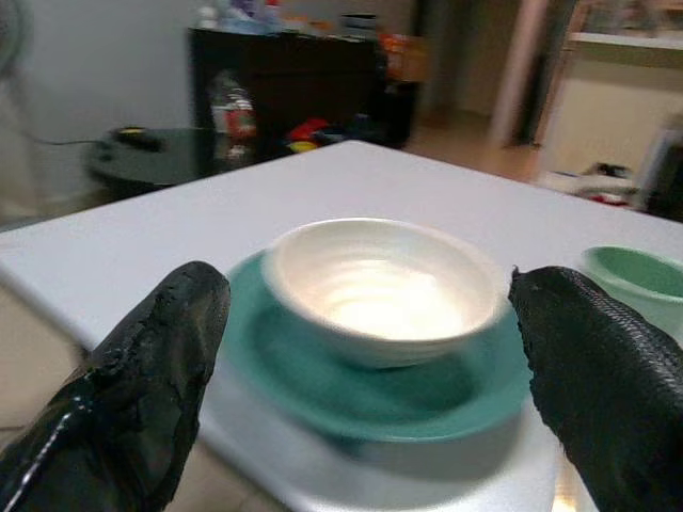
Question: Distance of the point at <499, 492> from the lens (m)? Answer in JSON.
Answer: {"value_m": 0.223}

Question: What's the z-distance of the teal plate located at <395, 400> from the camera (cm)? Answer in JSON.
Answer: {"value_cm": 25.7}

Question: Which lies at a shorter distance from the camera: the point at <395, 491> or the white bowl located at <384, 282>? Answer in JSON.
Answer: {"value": "point at <395, 491>"}

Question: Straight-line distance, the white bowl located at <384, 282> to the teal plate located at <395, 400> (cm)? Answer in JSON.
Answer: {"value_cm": 9.4}

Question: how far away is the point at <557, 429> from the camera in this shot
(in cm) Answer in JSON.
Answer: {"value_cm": 8.3}

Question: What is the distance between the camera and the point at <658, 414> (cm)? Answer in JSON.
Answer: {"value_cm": 6.1}

